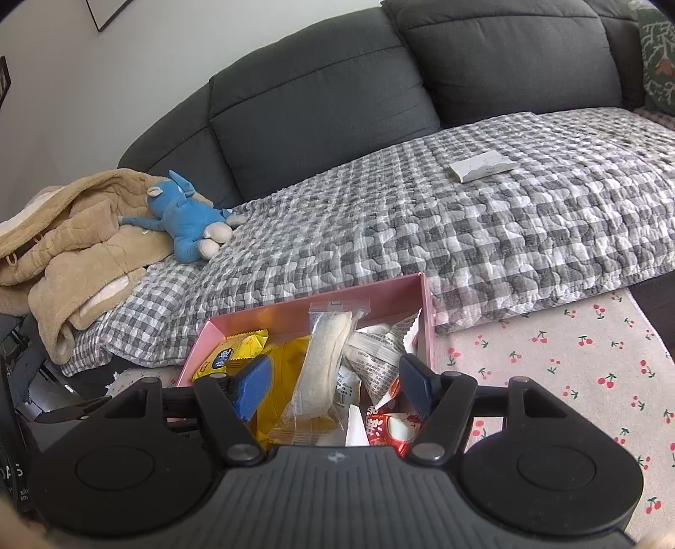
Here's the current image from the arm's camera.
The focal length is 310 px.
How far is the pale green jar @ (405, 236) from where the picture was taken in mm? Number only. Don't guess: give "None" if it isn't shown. None
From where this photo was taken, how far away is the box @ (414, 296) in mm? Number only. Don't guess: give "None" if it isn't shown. 269
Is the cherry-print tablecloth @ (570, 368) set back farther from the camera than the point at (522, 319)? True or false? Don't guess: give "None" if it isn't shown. False.
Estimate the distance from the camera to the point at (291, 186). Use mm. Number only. 736
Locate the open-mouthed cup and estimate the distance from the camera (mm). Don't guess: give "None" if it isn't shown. None
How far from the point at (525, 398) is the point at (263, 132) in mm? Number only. 818
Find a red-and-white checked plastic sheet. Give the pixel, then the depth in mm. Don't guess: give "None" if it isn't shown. None
